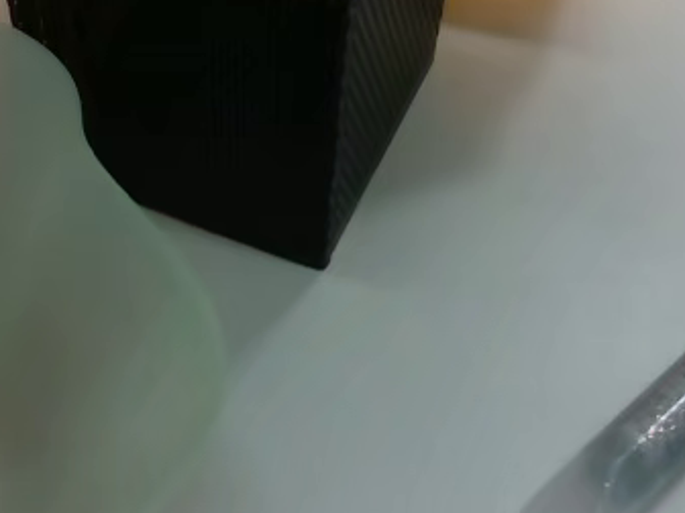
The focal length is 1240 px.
the spot at pixel 380,408 observed depth: 25.3 cm
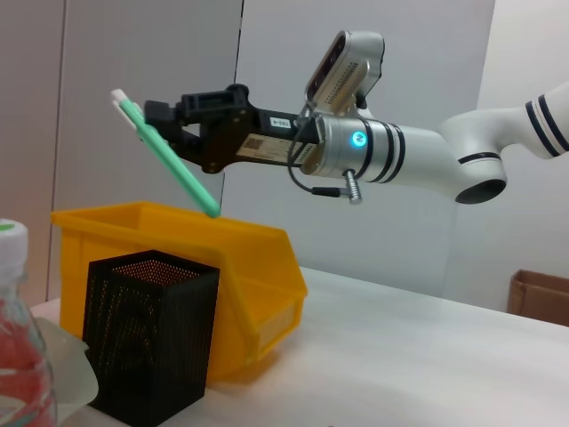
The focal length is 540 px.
the holder located at 149,333 observed depth: 38.0 cm
